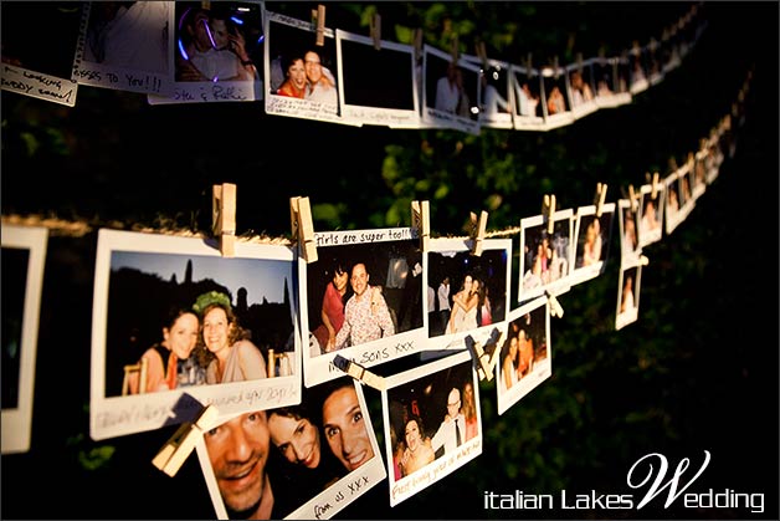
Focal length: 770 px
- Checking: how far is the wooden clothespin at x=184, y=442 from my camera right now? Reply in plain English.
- That's 14.1 inches.
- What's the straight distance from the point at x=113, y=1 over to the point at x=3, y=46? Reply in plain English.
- ~2.5 inches
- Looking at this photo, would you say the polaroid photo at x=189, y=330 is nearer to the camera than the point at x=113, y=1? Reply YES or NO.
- YES
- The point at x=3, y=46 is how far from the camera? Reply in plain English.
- Looks like 15.8 inches.
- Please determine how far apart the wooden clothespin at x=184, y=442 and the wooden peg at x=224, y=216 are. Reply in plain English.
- The distance is about 4.2 inches.
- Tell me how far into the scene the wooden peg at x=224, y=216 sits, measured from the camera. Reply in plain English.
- Its depth is about 14.5 inches.
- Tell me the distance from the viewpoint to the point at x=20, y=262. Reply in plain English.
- That's 12.7 inches.
